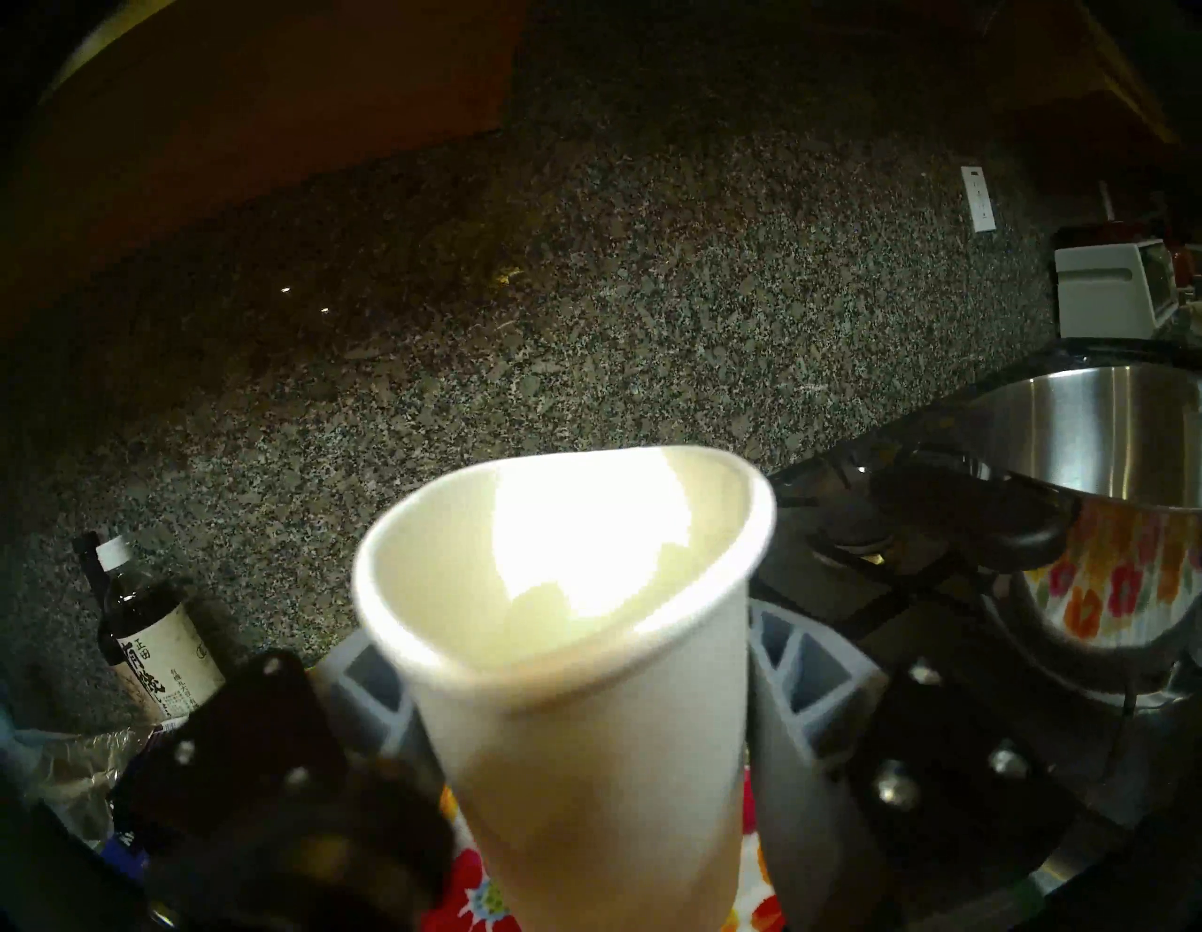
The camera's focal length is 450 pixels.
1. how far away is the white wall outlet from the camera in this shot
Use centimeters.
~63.2 cm
